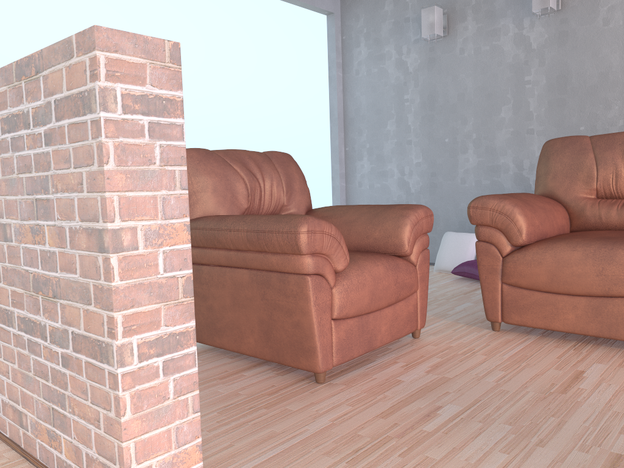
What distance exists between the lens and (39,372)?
1.40 metres

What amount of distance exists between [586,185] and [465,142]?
1.63 m

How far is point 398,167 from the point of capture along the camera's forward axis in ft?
16.0

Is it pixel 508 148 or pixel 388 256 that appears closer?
pixel 388 256

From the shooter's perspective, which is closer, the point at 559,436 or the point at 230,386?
the point at 559,436

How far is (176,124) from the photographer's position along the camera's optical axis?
3.96 feet

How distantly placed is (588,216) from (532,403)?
1.43m

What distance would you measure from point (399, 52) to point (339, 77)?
66 centimetres

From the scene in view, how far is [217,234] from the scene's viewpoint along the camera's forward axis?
2.11 metres

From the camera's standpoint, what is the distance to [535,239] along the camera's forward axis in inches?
99.7

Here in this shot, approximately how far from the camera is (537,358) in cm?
219

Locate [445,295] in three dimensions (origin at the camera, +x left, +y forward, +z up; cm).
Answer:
(-85, 344, -39)

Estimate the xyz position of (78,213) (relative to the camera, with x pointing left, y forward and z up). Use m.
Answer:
(0.51, 1.17, 0.04)

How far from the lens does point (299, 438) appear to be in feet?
5.14

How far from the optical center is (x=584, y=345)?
2.33 m

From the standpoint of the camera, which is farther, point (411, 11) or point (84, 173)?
point (411, 11)

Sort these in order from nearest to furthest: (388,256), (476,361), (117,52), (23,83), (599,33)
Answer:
(117,52) < (23,83) < (476,361) < (388,256) < (599,33)

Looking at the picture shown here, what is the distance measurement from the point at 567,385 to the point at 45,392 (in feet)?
5.46

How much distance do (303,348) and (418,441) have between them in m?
0.58

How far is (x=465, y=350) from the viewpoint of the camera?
2.32 meters

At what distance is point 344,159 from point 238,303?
10.9 ft

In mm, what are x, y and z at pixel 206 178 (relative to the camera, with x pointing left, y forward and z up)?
(464, 2373, 245)

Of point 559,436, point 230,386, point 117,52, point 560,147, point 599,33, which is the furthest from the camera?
point 599,33
